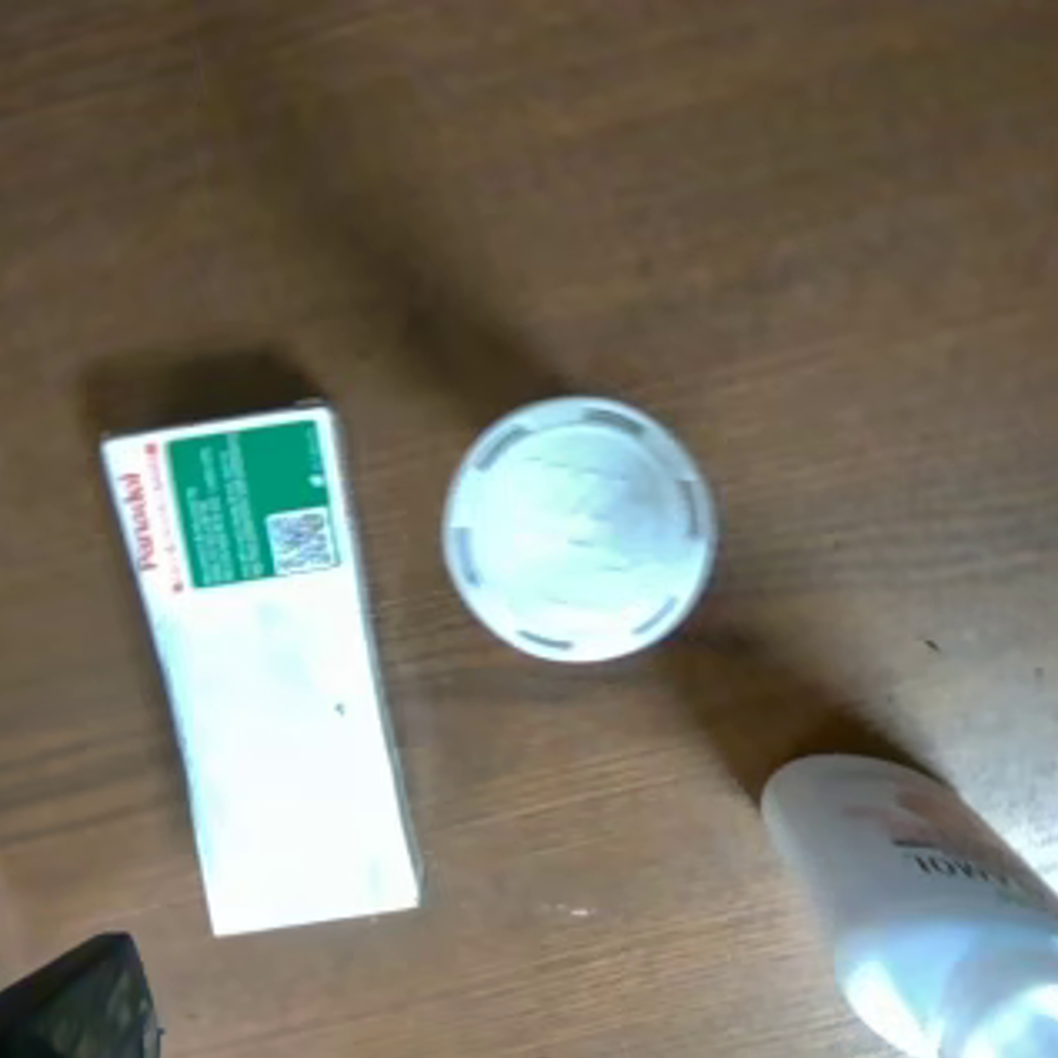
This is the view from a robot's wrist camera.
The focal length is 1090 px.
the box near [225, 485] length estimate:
120 mm
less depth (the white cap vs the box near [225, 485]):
the white cap
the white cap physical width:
34 mm
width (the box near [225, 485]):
48 mm
